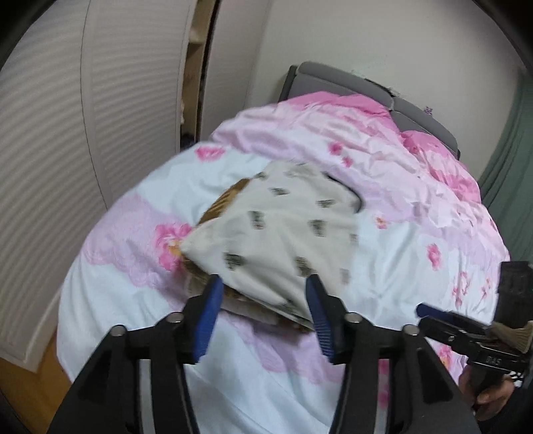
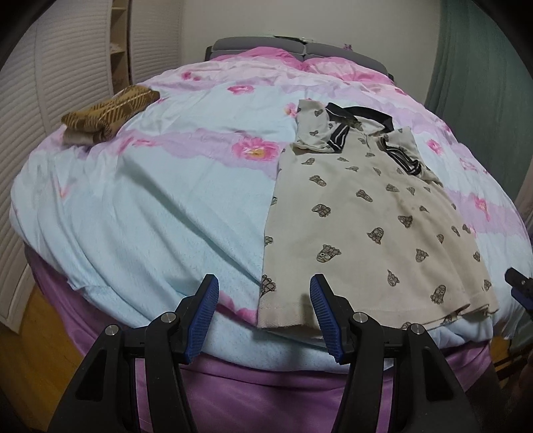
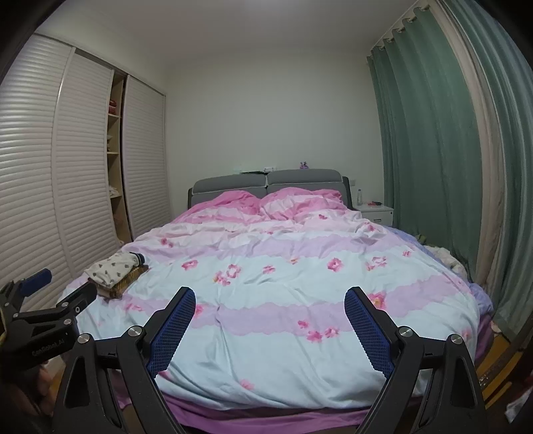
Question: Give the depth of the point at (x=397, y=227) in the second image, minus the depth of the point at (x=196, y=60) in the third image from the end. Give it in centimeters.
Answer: -80.2cm

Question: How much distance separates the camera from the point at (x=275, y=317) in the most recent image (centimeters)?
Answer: about 52.5cm

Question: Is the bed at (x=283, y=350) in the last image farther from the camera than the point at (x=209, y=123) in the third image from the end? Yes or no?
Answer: no

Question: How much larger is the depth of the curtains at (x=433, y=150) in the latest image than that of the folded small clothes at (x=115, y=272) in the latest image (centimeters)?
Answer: about 68.7cm

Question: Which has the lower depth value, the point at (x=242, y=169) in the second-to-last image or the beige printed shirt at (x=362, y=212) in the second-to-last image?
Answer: the beige printed shirt at (x=362, y=212) in the second-to-last image

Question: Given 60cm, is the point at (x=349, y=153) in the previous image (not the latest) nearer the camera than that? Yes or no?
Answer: yes

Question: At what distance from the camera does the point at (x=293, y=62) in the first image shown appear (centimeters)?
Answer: about 156.6cm

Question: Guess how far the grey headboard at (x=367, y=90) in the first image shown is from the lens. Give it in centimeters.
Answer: about 132.7cm

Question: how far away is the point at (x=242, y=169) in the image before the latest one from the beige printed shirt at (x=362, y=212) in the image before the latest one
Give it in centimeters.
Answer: about 15.3cm

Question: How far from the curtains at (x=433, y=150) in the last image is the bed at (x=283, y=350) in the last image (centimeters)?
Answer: about 200.3cm

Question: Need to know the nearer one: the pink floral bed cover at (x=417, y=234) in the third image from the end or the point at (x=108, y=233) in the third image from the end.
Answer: the point at (x=108, y=233) in the third image from the end

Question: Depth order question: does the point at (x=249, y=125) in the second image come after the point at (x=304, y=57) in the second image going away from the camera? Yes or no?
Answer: no

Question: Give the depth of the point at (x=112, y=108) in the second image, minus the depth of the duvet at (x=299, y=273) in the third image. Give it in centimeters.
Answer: -40.8cm

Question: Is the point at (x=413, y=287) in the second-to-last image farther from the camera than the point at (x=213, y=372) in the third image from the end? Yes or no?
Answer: no

